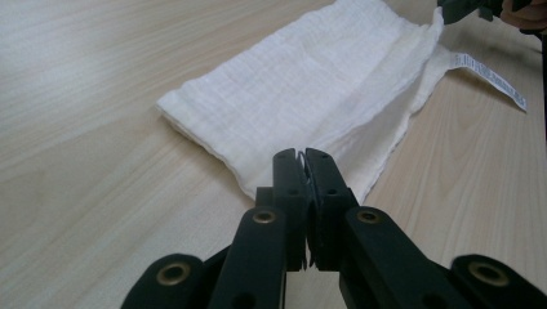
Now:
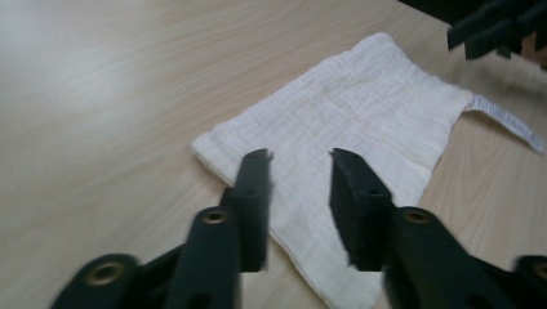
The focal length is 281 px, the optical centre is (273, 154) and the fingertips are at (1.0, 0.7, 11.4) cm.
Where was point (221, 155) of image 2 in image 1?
[191, 113]
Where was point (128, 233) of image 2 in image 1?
[84, 202]
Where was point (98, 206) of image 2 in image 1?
[46, 173]
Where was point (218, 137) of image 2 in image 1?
[187, 93]
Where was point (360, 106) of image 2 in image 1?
[343, 63]
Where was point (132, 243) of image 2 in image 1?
[88, 213]
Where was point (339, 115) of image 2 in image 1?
[322, 72]
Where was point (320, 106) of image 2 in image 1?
[301, 62]
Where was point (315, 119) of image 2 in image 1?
[295, 76]
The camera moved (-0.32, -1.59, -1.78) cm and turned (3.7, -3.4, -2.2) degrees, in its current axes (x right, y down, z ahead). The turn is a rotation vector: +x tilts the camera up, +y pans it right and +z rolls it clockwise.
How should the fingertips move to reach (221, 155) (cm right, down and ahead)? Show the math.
In image 1: (191, 113)
Lens distortion: small
Corrected for the turn = (191, 113) rotated by (-3.7, 3.4, 2.2) degrees = (211, 129)
Parallax in y = 129 - 155 = -26 px
Pixels from centre = 129 - 154 = -25 px
Depth = (focal length × move down - pixels from centre × move ahead) / parallax = (281 × (-1.59) - (-25) × (-1.78)) / (-26) = (-446.79 - 44.5) / (-26) = -491.29 / (-26) = 18.9 cm
Right of the camera = (x - centre x) × depth / focal length = (221 - 273) × 18.9 / 281 = -3.5 cm
Down from the camera = (y - centre y) × depth / focal length = (155 - 154) × 18.9 / 281 = 0.1 cm
Offset = (right, down, depth) - fingertips = (-3.5, 0.1, 18.9) - (1.0, 0.7, 11.4) = (-4.5, -0.6, 7.5) cm
Between the fingers? no
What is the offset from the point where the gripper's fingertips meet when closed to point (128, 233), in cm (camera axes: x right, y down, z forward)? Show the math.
In image 1: (84, 202)
Lens distortion: small
Corrected for the turn = (84, 202) rotated by (-3.7, 3.4, 2.2) degrees = (103, 212)
Parallax in x = 103 - 128 = -25 px
Pixels from centre = 103 - 273 = -170 px
Depth = (focal length × move right - pixels from centre × move ahead) / parallax = (281 × (-0.32) - (-170) × (-1.78)) / (-25) = (-89.92 - 302.6) / (-25) = -392.52 / (-25) = 15.7 cm
Right of the camera = (x - centre x) × depth / focal length = (128 - 273) × 15.7 / 281 = -8.1 cm
Down from the camera = (y - centre y) × depth / focal length = (233 - 154) × 15.7 / 281 = 4.4 cm
Offset = (right, down, depth) - fingertips = (-8.1, 4.4, 15.7) - (1.0, 0.7, 11.4) = (-9.1, 3.7, 4.3) cm
Between the fingers? no
